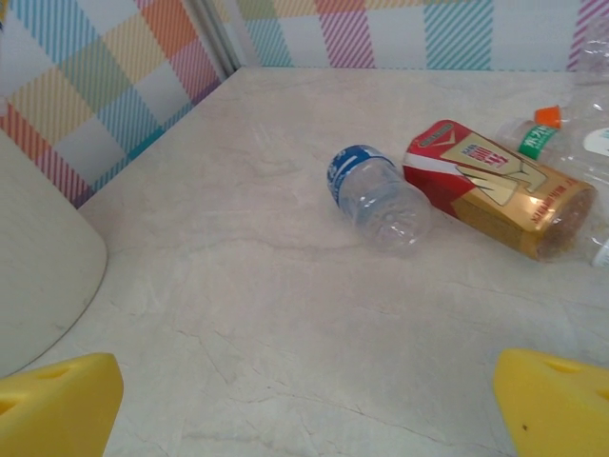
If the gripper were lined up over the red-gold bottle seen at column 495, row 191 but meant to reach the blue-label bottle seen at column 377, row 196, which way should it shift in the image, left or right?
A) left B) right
A

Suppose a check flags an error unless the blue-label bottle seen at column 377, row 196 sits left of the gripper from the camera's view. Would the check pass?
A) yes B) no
B

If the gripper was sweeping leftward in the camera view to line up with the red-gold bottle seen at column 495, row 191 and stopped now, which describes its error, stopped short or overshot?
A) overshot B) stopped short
A

